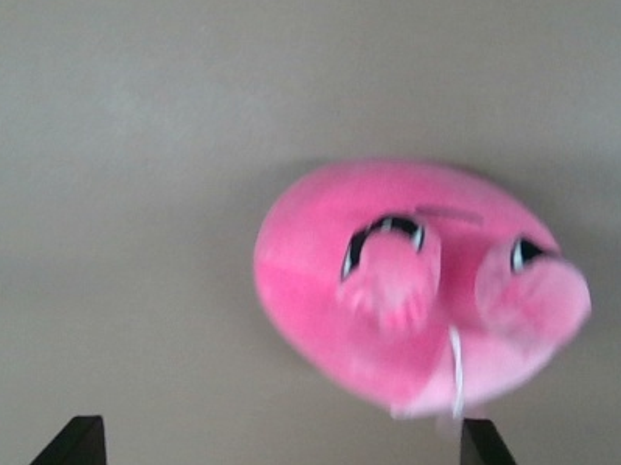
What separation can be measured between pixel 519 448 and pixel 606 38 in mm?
301

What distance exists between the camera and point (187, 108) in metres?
0.428

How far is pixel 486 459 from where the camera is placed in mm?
128

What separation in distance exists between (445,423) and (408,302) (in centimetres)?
22.5

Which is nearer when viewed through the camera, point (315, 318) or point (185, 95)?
point (315, 318)

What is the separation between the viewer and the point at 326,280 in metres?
0.316

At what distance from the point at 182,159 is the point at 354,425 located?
0.235m

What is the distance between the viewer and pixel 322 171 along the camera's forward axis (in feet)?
1.388

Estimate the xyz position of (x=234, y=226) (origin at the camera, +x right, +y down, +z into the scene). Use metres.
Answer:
(-0.055, -0.005, 0.439)

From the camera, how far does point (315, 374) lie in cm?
45.2

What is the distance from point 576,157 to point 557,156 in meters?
0.013

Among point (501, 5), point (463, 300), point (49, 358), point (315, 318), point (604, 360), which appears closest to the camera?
point (463, 300)

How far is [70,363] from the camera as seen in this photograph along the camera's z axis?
0.466m

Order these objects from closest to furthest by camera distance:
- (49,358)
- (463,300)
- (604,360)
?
1. (463,300)
2. (604,360)
3. (49,358)

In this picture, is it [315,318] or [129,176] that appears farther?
[129,176]

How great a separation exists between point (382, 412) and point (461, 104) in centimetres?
23.3

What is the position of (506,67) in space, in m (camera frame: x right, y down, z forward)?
(0.134, -0.113, 0.408)

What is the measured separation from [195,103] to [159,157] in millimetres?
47

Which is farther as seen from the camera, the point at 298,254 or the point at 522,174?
the point at 522,174

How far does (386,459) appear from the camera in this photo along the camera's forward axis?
18.05 inches

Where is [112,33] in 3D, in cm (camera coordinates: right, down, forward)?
(-13.9, -14.0, 42.4)

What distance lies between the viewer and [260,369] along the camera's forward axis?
1.492 feet

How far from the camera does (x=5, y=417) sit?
47.7 centimetres
